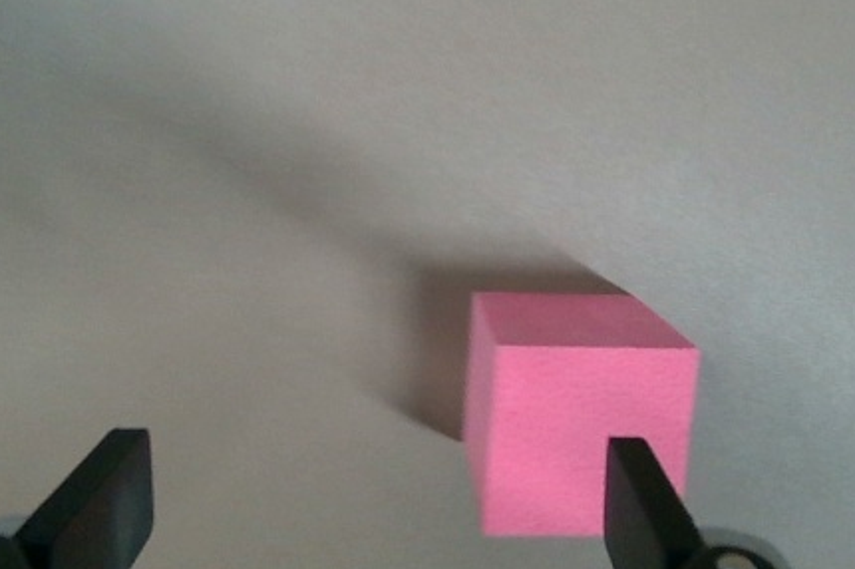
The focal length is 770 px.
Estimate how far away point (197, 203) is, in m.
0.265
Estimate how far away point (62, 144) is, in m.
0.260
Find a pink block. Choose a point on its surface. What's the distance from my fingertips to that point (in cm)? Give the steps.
Where the fingertips would meet: pixel (379, 475), depth ~ 16.4 cm
Pink block: pixel (573, 373), depth ~ 21.7 cm
Forward = object depth - fingertip depth = 21.7 - 16.4 = 5.3 cm
Right of the fingertips ~ 5.1 cm
Down from the fingertips ~ -0.9 cm
Distance = sqrt(forward**2 + right**2 + down**2) = sqrt(5.3**2 + 5.1**2 + (-0.9)**2) = 7.4 cm
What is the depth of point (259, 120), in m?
0.263
